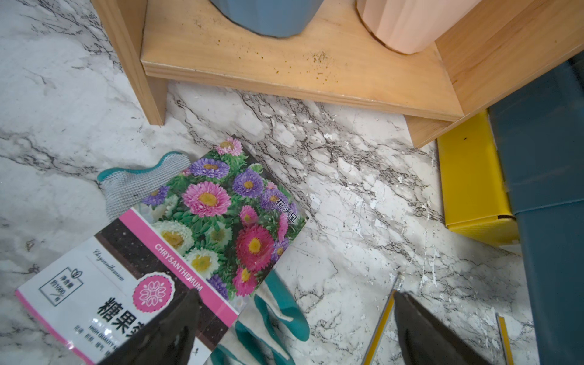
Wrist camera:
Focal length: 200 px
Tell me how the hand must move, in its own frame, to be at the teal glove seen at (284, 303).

You'd move 0.8 cm left, 7.5 cm down and 5.2 cm forward.

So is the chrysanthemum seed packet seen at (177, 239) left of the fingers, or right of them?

The chrysanthemum seed packet seen at (177, 239)? left.

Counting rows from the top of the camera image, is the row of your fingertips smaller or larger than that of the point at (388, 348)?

The row number is smaller for the fingertips.

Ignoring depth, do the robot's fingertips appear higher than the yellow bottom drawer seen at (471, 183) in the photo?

No.

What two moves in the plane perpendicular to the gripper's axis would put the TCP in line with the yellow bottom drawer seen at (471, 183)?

Shift 22.9 cm right and 2.8 cm down.

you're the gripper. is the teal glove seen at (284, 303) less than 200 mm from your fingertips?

yes

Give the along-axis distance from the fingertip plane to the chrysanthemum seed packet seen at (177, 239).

5.9 cm forward.

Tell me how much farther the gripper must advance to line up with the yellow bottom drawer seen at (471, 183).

Roughly 17.6 cm.

